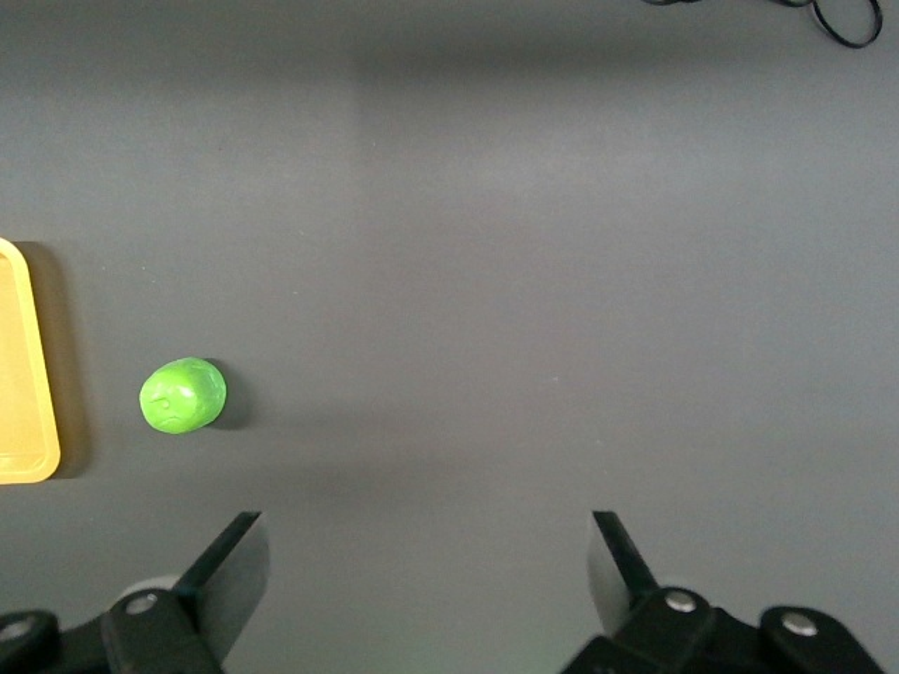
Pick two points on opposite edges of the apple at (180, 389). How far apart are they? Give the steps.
Actual span ≈ 7.3 cm
Edges: (170, 362), (196, 428)
Span in pixels = √((196 − 170)² + (428 − 362)²) = 71 px
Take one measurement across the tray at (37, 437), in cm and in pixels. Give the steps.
Actual span ≈ 22.4 cm
Edges: (30, 280), (30, 482)
Span in pixels = 482 − 280 = 202 px
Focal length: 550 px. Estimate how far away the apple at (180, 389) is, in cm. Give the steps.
Distance from the camera = focal length × actual span / span in pixels = 550 × 7.3 / 71 = 56.5 cm
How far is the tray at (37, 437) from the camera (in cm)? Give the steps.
Distance from the camera = focal length × actual span / span in pixels = 550 × 22.4 / 202 = 61.0 cm
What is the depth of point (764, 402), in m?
0.592
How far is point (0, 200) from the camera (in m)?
0.564
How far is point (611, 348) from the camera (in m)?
0.584
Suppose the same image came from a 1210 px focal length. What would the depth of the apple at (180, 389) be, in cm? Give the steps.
Distance from the camera = focal length × actual span / span in pixels = 1210 × 7.3 / 71 = 124.4 cm
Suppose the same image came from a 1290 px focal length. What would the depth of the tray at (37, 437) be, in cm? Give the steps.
Distance from the camera = focal length × actual span / span in pixels = 1290 × 22.4 / 202 = 143.0 cm
